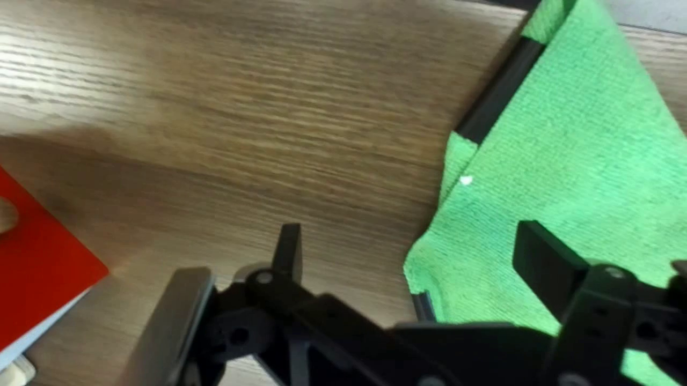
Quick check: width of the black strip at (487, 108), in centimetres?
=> 1.2 cm
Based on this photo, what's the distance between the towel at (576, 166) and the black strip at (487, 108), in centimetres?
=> 5.2 cm
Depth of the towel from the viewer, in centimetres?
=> 19.0 cm
